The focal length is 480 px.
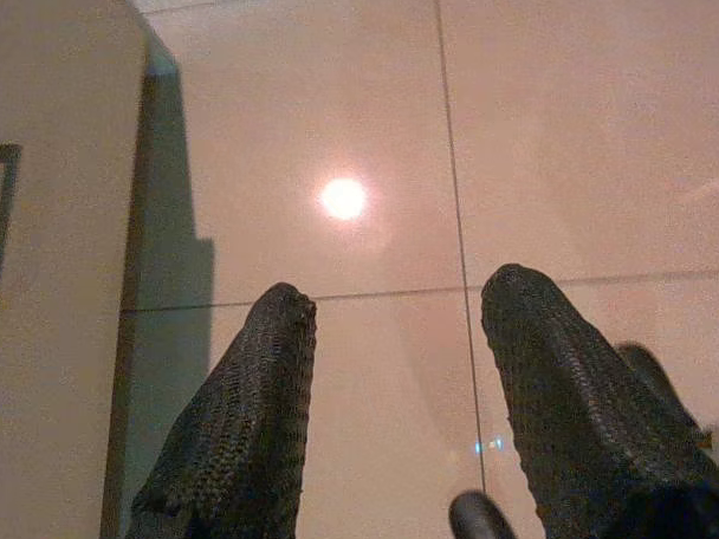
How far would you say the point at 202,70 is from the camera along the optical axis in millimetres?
888

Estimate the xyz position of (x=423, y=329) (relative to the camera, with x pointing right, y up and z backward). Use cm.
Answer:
(9.4, -8.7, -70.1)

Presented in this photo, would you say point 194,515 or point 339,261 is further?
point 339,261

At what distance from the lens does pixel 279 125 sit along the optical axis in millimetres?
837

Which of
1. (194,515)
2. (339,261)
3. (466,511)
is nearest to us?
(194,515)

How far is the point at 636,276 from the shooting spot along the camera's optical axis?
2.236 ft

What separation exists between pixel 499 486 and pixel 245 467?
0.641m

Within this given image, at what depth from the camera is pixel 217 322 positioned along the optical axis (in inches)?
29.82

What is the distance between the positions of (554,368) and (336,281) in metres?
0.673

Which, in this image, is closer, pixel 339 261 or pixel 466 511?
pixel 466 511

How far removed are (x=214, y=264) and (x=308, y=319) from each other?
28.74 inches

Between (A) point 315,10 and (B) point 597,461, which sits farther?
(A) point 315,10

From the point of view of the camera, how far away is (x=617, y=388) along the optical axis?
6.4 cm

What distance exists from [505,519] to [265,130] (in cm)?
70.0

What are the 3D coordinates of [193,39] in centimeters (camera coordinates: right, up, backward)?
(-31.2, 43.2, -90.6)

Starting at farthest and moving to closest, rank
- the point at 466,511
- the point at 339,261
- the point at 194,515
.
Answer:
1. the point at 339,261
2. the point at 466,511
3. the point at 194,515

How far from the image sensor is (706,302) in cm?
66.1

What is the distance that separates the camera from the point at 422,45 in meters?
0.835

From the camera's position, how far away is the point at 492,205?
73.6 cm

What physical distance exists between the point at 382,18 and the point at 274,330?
908mm

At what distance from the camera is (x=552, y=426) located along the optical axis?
7.4cm

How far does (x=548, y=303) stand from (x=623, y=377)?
18mm

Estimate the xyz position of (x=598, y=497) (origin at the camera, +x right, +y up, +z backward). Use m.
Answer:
(0.031, -0.029, -0.061)
